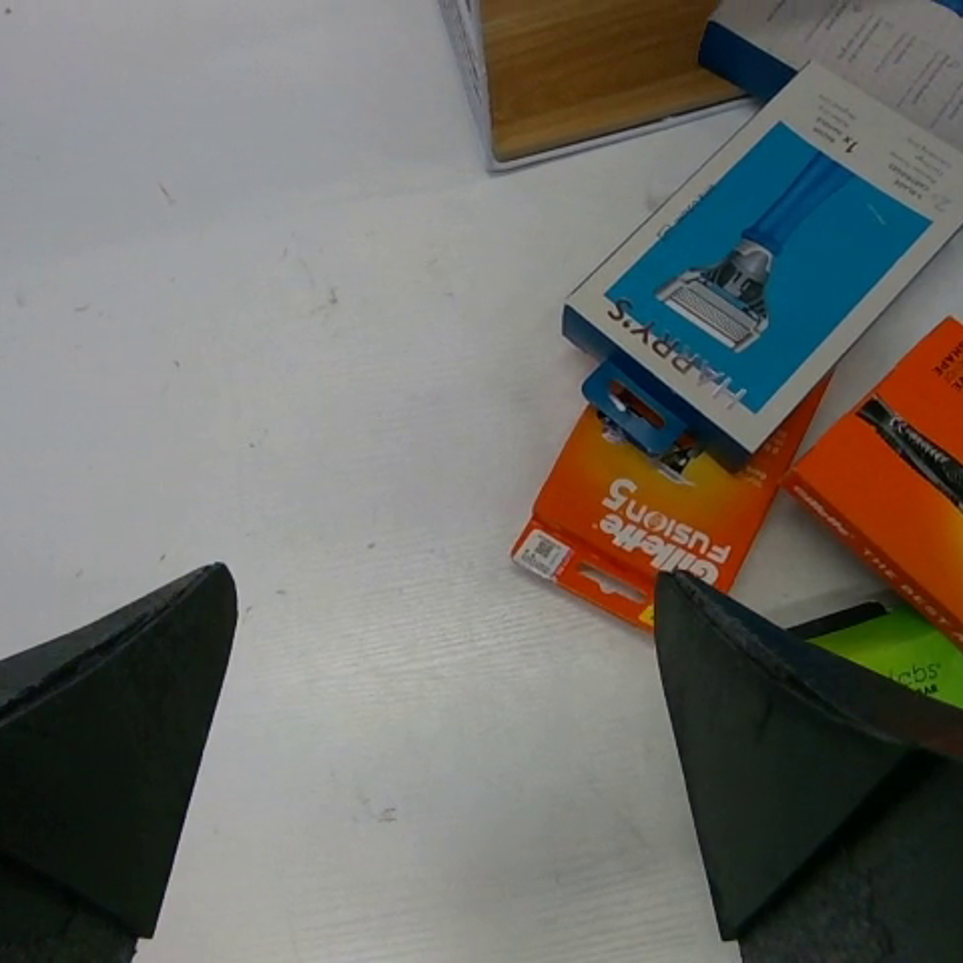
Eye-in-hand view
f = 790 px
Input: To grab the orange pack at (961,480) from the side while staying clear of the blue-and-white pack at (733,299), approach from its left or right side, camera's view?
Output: right
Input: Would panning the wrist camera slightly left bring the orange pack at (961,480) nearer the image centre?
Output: no
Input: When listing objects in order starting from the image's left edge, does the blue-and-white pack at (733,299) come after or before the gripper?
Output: after
